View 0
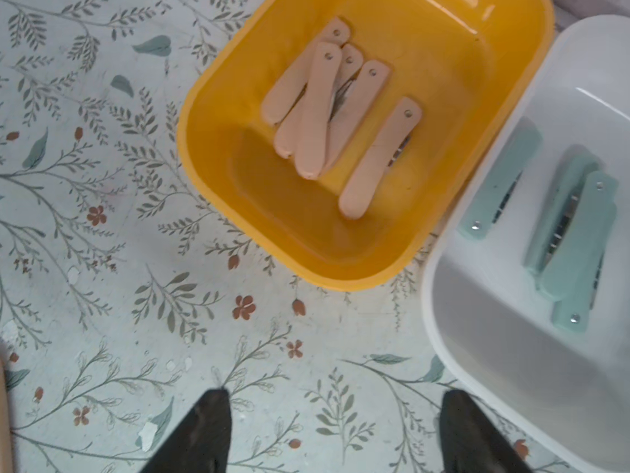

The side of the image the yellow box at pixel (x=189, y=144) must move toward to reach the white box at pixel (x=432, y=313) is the right.
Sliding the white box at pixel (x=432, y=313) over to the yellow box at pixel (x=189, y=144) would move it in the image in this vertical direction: up.
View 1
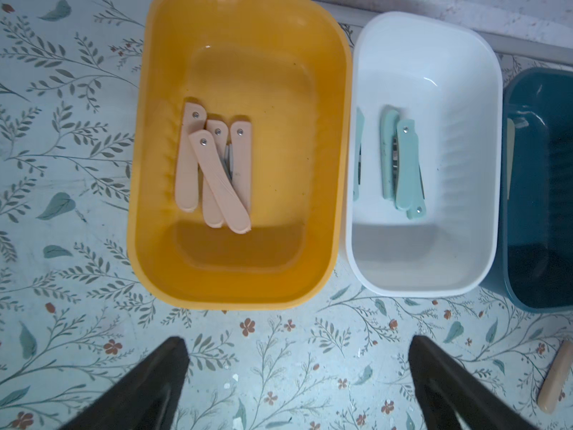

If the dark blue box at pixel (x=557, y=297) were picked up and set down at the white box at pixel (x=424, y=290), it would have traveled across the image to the left.
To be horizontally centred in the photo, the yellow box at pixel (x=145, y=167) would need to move right.
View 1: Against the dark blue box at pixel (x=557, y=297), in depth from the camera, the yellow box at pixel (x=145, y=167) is closer.
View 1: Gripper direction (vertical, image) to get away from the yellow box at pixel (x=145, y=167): down.
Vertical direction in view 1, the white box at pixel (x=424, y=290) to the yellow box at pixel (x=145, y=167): up.
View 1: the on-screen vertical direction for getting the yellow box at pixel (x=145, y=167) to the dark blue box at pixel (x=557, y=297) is down
